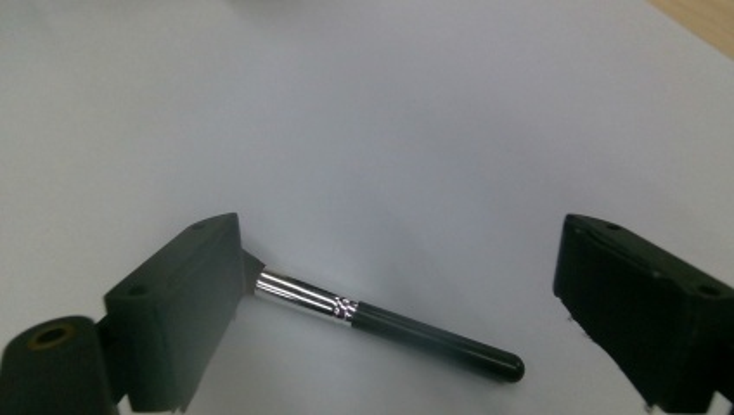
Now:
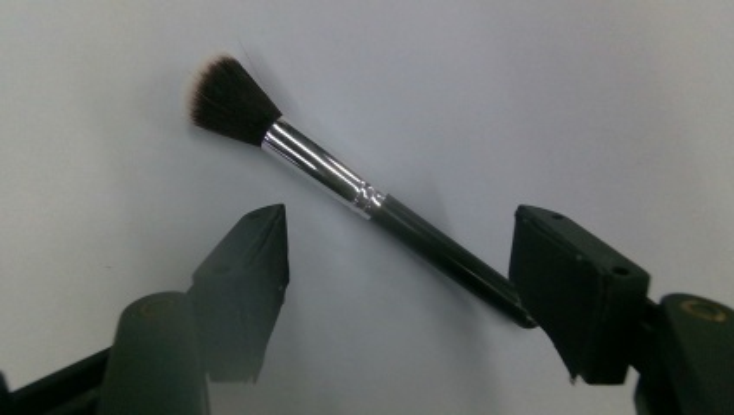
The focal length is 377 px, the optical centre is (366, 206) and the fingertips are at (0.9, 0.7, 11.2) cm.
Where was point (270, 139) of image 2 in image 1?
[260, 285]
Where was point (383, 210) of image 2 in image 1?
[359, 313]
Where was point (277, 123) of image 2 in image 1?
[264, 272]
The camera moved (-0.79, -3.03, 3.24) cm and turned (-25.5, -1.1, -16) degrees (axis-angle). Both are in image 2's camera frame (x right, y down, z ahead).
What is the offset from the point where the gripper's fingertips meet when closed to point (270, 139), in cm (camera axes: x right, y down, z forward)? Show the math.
Match in image 1: (260, 285)
Lens distortion: small
With the camera's turn undone = (260, 285) rotated by (25.5, 1.1, 16) degrees = (271, 84)
Shift in y = 84 − 139 = -55 px
Pixels from centre = 84 − 206 = -122 px
Depth = (focal length × move down − pixels from centre × move ahead) ÷ shift = (377 × (-3.03) − (-122) × 3.24) ÷ (-55) = (-1142.31 − (-395.28)) ÷ (-55) = -747.03 ÷ (-55) = 13.6 cm
Right of the camera = (x − centre x) × depth ÷ focal length = (270 − 366) × 13.6 ÷ 377 = -3.5 cm
Down from the camera = (y − centre y) × depth ÷ focal length = (139 − 206) × 13.6 ÷ 377 = -2.4 cm
From the fingertips = (right, down, depth) − fingertips = (-3.5, -2.4, 13.6) − (0.9, 0.7, 11.2) = (-4.4, -3.1, 2.4) cm
If I closed now, would that point be between the fingertips? no
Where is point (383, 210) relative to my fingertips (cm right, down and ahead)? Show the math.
Match in image 1: (359, 313)
Lens distortion: small
With the camera's turn undone = (359, 313) rotated by (25.5, 1.1, 16) degrees = (361, 139)
Shift in y = 139 − 210 = -71 px
Pixels from centre = 139 − 206 = -67 px
Depth = (focal length × move down − pixels from centre × move ahead) ÷ shift = (377 × (-3.03) − (-67) × 3.24) ÷ (-71) = (-1142.31 − (-217.08)) ÷ (-71) = -925.23 ÷ (-71) = 13.0 cm
Right of the camera = (x − centre x) × depth ÷ focal length = (383 − 366) × 13.0 ÷ 377 = 0.6 cm
Down from the camera = (y − centre y) × depth ÷ focal length = (210 − 206) × 13.0 ÷ 377 = 0.1 cm
From the fingertips = (right, down, depth) − fingertips = (0.6, 0.1, 13.0) − (0.9, 0.7, 11.2) = (-0.3, -0.6, 1.8) cm
If I closed now, would that point be between the fingertips? no
